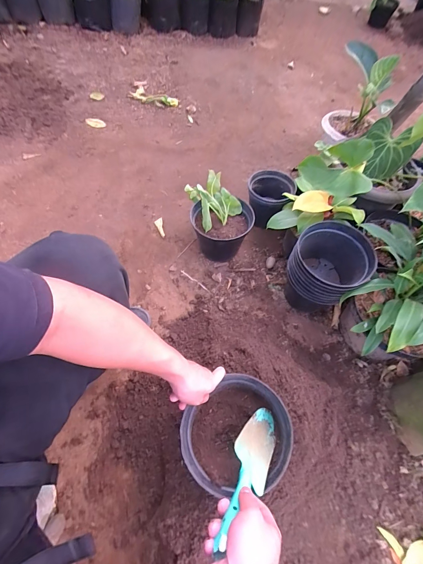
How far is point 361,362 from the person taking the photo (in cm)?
75.1

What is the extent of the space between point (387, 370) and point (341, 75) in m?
1.347

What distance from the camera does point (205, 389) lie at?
0.450m

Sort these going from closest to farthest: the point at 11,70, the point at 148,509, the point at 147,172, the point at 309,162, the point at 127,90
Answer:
1. the point at 148,509
2. the point at 309,162
3. the point at 147,172
4. the point at 127,90
5. the point at 11,70

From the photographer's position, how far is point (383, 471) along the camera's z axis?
63.4cm

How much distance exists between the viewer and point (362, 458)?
0.645 meters

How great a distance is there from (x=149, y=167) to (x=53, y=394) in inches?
33.01

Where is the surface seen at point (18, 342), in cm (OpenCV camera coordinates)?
(-16.5, 5.2, 25.0)

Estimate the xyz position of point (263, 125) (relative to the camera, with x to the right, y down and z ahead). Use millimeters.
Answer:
(206, -617, 1152)

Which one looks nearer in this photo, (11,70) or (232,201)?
(232,201)

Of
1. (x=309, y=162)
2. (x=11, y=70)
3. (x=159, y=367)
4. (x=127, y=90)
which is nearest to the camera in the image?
(x=159, y=367)

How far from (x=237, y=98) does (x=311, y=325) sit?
3.248 ft

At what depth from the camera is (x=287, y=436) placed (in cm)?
46.6

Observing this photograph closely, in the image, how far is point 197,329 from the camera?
28.23 inches

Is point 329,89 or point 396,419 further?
point 329,89

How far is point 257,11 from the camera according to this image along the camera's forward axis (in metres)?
1.289

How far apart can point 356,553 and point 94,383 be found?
0.631 metres

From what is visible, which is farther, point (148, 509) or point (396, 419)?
point (396, 419)

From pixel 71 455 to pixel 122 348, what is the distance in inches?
17.11

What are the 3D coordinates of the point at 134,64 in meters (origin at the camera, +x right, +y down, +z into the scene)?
(-0.326, -0.919, 1.238)

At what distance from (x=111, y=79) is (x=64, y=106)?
225mm

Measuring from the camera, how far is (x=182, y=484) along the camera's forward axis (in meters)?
0.545

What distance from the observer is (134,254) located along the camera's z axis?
0.848 metres
